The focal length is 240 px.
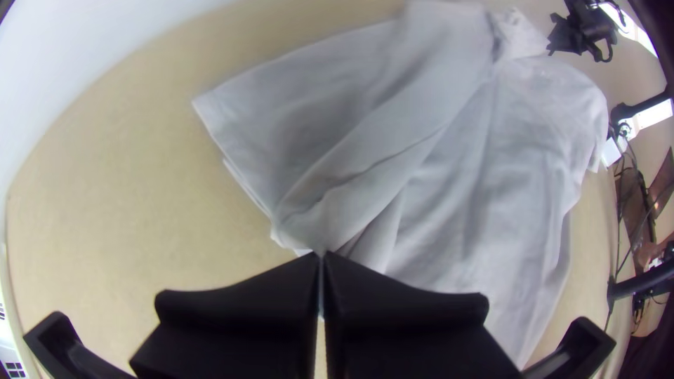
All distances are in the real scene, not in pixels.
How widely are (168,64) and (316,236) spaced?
246 millimetres

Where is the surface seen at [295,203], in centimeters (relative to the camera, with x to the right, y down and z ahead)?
(-1.4, 0.5, 13.8)

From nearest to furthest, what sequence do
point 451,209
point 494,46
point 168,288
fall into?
point 168,288 → point 451,209 → point 494,46

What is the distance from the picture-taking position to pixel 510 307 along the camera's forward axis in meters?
0.127

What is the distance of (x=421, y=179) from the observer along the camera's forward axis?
160 millimetres

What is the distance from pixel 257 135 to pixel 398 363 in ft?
0.526

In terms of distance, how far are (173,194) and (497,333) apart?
0.252 meters

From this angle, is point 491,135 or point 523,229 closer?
point 523,229

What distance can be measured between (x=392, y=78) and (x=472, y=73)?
12.5cm

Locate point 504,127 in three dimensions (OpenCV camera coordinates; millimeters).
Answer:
(189, -68, 188)

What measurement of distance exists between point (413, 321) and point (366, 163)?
12.4cm

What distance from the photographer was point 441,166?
16.5 centimetres

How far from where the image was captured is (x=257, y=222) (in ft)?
0.467

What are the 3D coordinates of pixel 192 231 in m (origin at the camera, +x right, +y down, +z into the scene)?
(-0.080, 0.024, 0.136)

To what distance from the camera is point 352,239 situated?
0.133m

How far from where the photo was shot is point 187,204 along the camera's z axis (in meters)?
0.142

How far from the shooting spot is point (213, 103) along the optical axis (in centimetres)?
17.5

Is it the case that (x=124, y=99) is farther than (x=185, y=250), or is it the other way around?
(x=124, y=99)

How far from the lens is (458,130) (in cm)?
18.3

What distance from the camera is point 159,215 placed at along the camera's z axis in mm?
137

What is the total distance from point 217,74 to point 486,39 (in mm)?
365

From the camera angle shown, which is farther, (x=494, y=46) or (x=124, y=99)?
(x=494, y=46)

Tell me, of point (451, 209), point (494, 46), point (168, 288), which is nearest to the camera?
point (168, 288)
